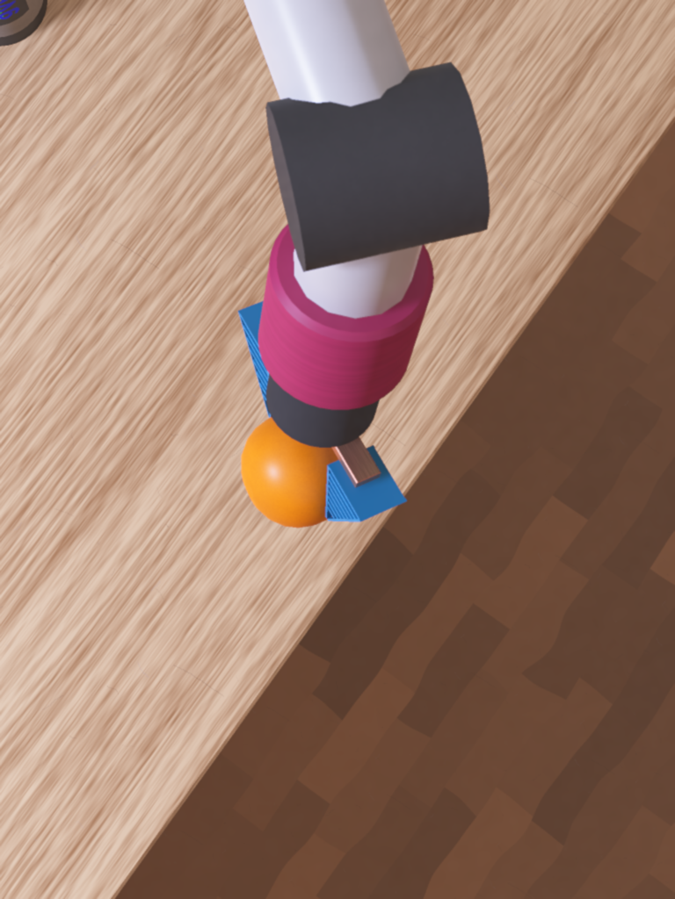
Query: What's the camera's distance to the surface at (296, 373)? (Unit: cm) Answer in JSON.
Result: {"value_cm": 70.0}
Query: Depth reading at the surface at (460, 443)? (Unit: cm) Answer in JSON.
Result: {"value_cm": 190.9}
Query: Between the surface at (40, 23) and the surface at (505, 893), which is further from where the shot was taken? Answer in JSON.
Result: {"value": "surface at (505, 893)"}
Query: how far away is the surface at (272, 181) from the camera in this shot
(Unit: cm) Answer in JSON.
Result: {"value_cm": 101.7}
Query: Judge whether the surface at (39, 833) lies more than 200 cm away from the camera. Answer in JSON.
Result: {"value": false}
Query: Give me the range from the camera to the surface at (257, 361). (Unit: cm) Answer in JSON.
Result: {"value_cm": 82.0}
